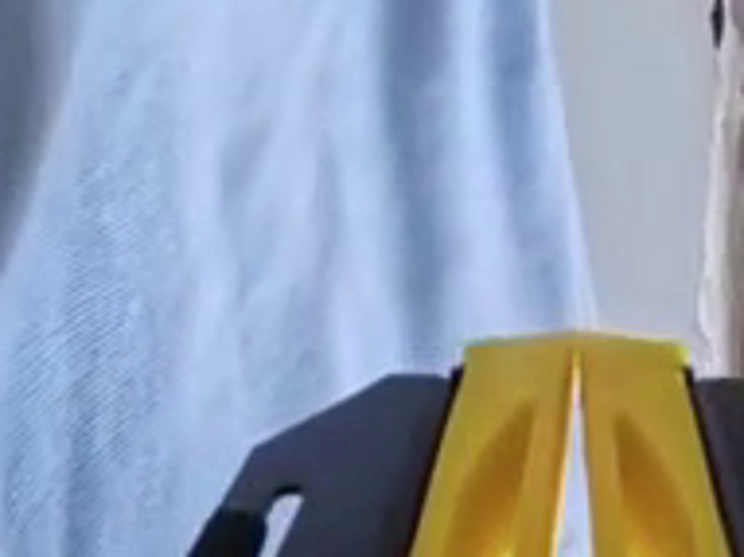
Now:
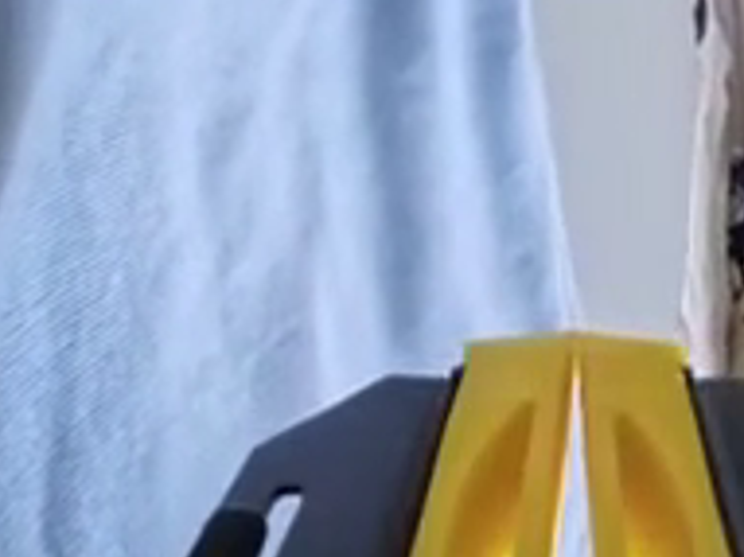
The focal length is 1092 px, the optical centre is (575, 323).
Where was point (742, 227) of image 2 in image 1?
out of view
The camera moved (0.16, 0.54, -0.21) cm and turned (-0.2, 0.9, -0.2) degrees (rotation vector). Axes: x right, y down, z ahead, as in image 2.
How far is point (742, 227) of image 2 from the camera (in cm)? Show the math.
Same point in image 1: out of view, so can't triangulate
Estimated depth ≈ 340.6 cm
